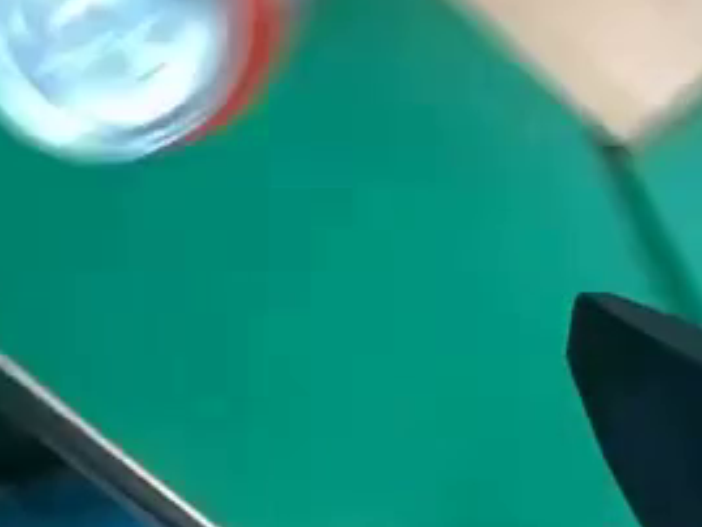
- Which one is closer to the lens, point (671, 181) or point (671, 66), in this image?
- Point (671, 66)
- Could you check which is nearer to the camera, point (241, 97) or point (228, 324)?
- Point (241, 97)
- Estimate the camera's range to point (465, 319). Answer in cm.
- About 32.4 centimeters
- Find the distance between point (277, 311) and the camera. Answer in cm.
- About 33.1 centimeters
